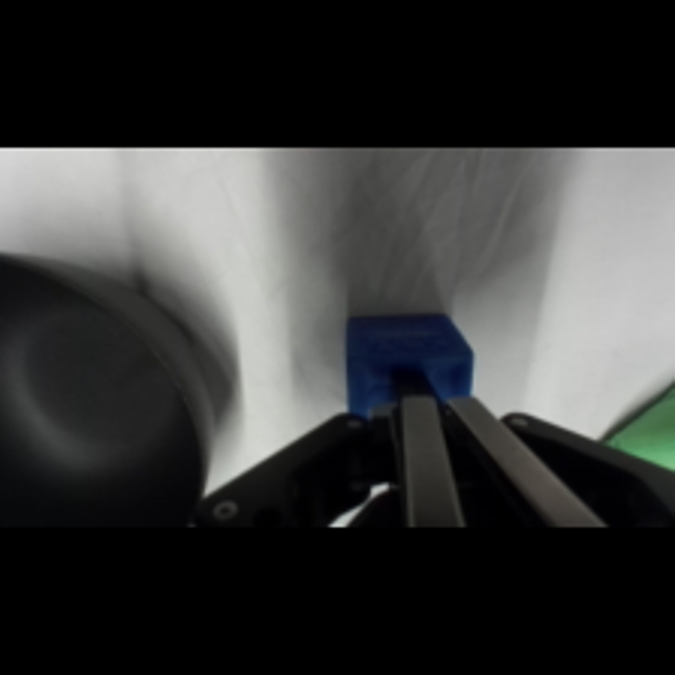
Of the two, the black bowl at (91, 399) and the point at (263, 221), which is closest to the camera?
the point at (263, 221)
Depth estimate for the green block at (652, 438), please. Roughly is fine.
approx. 0.20 meters
What's the distance to the point at (76, 170) from the camera position? Roughly is fine.
approx. 0.18 meters
Between the point at (266, 257) and the point at (435, 483), what's closest to the camera?
the point at (435, 483)
Say the depth of the point at (513, 474). Roughly is fine.
approx. 0.08 meters
Estimate the true distance between the black bowl at (91, 399) and the green block at (652, 438). Roughly is fine.
approx. 0.32 meters
